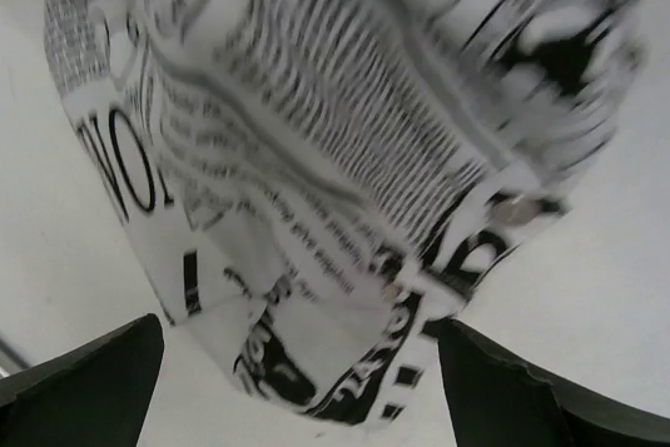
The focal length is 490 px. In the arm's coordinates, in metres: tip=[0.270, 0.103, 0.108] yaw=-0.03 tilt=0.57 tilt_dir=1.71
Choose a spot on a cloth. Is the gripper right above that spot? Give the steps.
Cloth: pixel (432, 79)
Where the gripper would land: (325, 252)
Offset right in the picture ≈ 0.042 m
Offset up in the picture ≈ 0.075 m
Picture right, in the arm's axes = (cos(yaw), sin(yaw)) = (cos(-0.03), sin(-0.03)) = (1.000, -0.030)
Picture up, in the arm's axes = (-sin(yaw), cos(yaw)) = (0.030, 1.000)
Move = offset right · picture right + offset up · picture up = 0.042 · (1.000, -0.030) + 0.075 · (0.030, 1.000) = (0.044, 0.074) m
New position = tip + move = (0.270, 0.103) + (0.044, 0.074) = (0.314, 0.177) m
Length of the move = √(0.044² + 0.074²) = 0.086 m
Lined up (within 0.02 m)? 0.086 ≥ 0.02, so no
